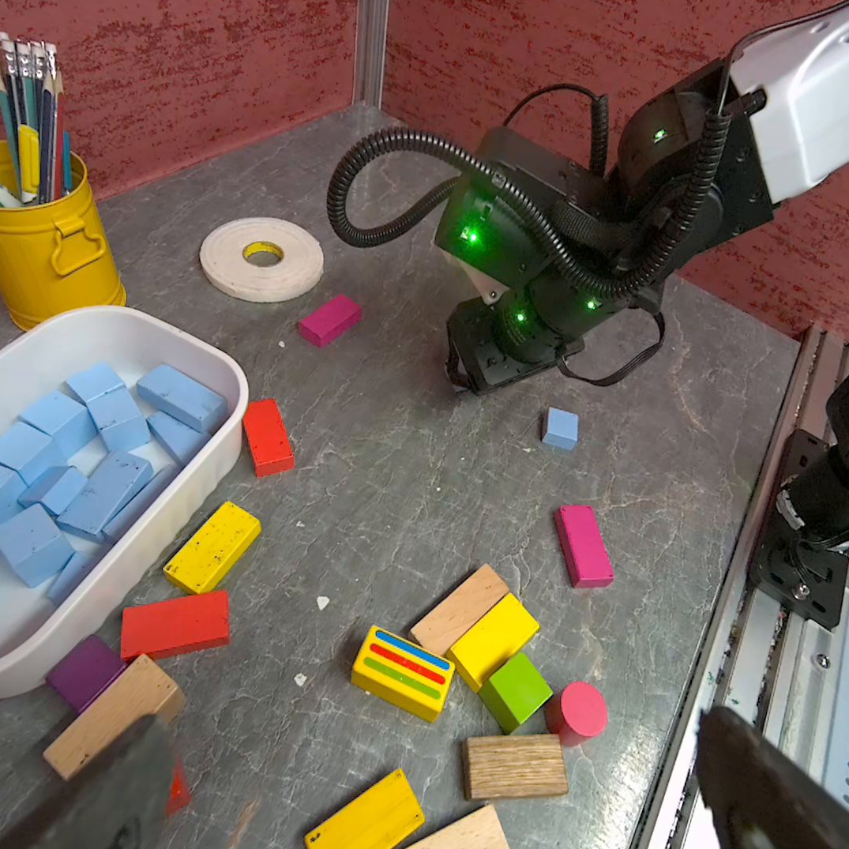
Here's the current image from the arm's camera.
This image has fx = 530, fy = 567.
**If the arm must grab whichever item is horizontally nearer the left edge of the image, which does it take, the magenta rectangular block at pixel 590,569 or the blue cube at pixel 31,542?**
the blue cube

**Looking from the camera, where would a wedge on the blue cube at pixel 31,542 stop it from drifting sideways into the magenta rectangular block at pixel 590,569, left or right?**
right

**To measure how far the wooden block at pixel 142,693 is from the gripper, holding the tape's zero end at the wooden block at pixel 142,693, which way would the tape run as seen from the camera, right or left?**
right

**After applying np.flipud to the image, which would appear lower, the wooden block at pixel 142,693 or the blue cube at pixel 31,542?**
the blue cube

